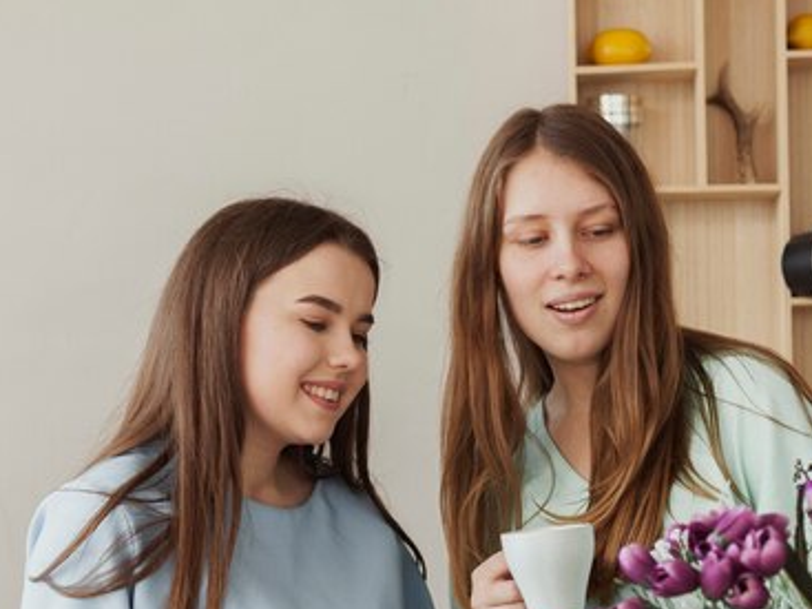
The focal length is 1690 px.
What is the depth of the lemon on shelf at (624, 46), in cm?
326.0
